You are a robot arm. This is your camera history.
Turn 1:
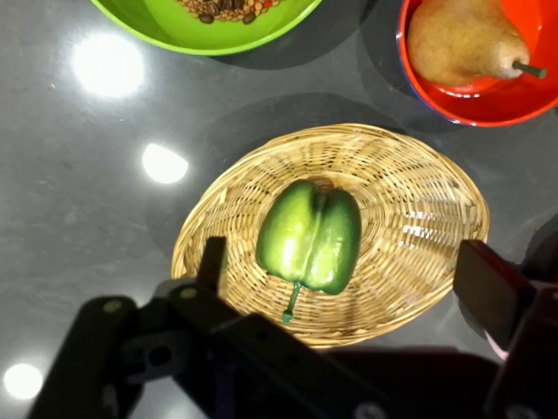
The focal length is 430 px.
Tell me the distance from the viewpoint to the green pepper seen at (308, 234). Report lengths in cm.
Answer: 31.1 centimeters
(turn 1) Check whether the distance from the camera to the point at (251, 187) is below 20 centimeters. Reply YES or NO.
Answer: NO
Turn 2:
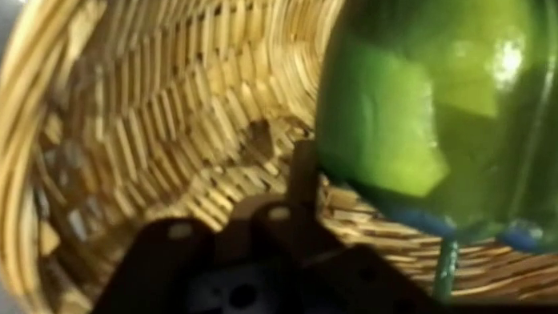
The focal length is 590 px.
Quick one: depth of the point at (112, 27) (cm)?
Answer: 13.5 centimeters
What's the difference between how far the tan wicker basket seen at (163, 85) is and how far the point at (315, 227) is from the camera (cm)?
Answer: 4.3 centimeters
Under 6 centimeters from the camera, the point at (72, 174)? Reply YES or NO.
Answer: NO
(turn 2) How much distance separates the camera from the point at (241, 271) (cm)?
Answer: 11.5 centimeters
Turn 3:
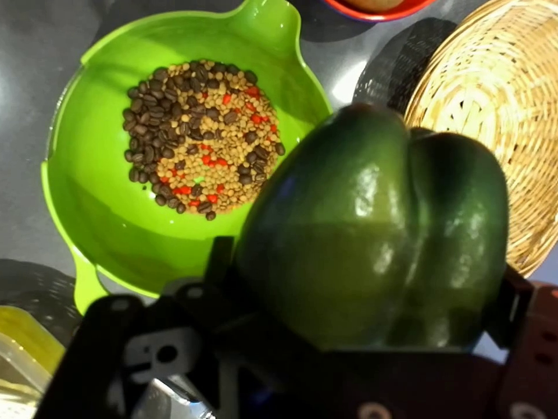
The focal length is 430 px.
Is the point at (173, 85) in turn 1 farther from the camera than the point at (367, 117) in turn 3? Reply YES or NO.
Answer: YES
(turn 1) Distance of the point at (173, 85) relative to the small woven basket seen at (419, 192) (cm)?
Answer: 22.3 centimeters
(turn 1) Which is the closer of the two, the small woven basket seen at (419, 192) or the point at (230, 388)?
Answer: the point at (230, 388)
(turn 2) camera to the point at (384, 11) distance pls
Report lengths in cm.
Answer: 11.6 centimeters
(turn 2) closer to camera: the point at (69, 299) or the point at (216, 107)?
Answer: the point at (69, 299)
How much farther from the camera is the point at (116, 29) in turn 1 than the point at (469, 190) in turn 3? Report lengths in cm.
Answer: 22.6 centimeters
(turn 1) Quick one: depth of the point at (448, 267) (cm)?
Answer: 33.9 centimeters
